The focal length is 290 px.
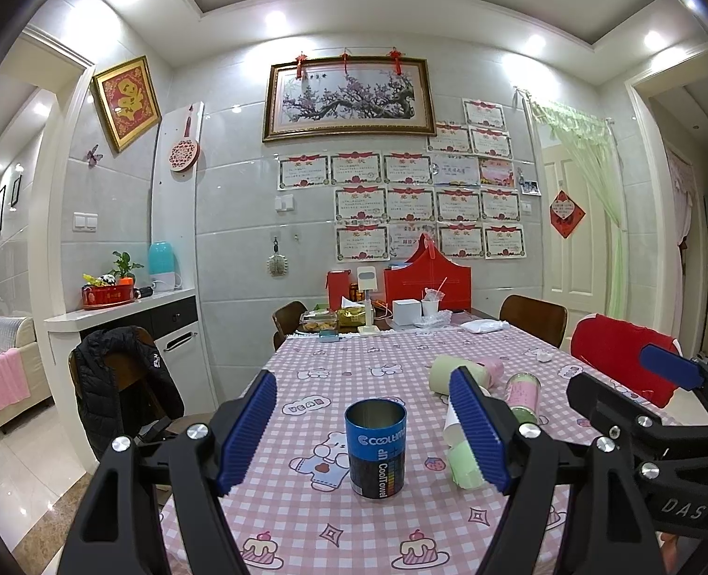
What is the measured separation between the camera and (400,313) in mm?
1111

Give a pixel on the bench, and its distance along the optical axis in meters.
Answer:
(313,523), 0.230 meters

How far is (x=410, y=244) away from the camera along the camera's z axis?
1484 mm

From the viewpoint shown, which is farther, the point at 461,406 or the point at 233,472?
the point at 461,406

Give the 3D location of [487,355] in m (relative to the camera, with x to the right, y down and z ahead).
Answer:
(0.356, 0.180, 0.697)

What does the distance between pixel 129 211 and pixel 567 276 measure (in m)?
3.22

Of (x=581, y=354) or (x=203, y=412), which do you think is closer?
(x=581, y=354)

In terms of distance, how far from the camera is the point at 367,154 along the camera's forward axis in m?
1.44

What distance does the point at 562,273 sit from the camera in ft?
6.67

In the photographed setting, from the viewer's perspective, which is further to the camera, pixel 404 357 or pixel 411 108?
pixel 411 108

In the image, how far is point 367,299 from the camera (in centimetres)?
100.3

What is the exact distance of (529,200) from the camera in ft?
4.76

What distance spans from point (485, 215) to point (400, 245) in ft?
1.74

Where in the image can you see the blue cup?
(376, 449)

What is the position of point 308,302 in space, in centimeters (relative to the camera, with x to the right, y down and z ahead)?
(-24.1, 7.7, 151.4)

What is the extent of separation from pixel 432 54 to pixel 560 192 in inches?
61.92

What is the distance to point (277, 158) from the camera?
1.44 metres

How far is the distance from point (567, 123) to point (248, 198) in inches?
86.28

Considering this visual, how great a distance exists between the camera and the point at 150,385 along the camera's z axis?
33.77 inches
